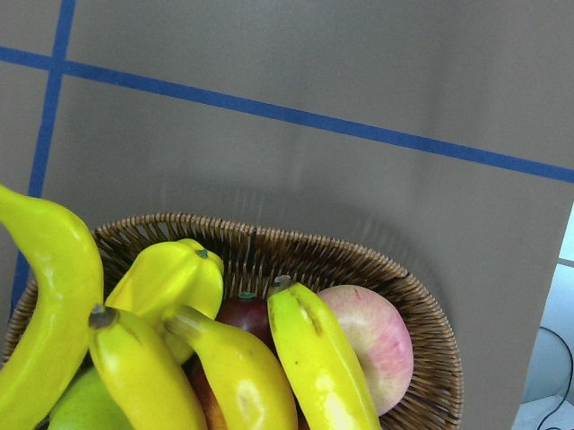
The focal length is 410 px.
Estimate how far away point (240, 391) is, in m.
0.21
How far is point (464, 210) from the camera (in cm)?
31.8
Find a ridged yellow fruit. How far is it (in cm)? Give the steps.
Position in the image: (171, 273)
Endpoints: (133, 265), (220, 303)
Apparent size = sqrt((220 - 133)**2 + (303 - 265)**2) = 95 px
Real size ~ 5.9 cm
Distance = focal length * real size / apparent size = 410 * 5.9 / 95 = 25.5 cm
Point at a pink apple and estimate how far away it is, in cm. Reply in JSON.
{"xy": [381, 344], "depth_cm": 24.2}
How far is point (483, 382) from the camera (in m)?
0.33
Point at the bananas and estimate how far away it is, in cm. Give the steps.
Position in the image: (314, 359)
Endpoints: (285, 372), (350, 344)
Apparent size = sqrt((350 - 285)**2 + (372 - 344)**2) = 71 px
Real size ~ 3.8 cm
Distance = focal length * real size / apparent size = 410 * 3.8 / 71 = 21.9 cm
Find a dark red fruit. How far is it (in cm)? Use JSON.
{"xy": [243, 313], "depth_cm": 26.6}
